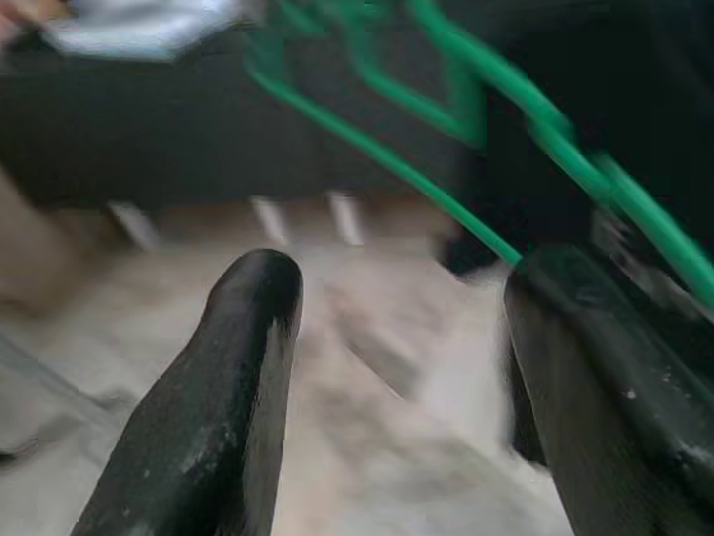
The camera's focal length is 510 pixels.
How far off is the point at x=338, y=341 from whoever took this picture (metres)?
Around 1.024 m.
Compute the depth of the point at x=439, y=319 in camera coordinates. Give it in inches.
Approximately 40.0 in.
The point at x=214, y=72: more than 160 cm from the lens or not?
No
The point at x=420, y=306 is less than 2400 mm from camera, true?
Yes
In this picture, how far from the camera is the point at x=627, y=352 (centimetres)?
The point at x=627, y=352 sits about 6.7 cm away.
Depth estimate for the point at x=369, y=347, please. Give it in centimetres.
It's roughly 99.7 cm from the lens.
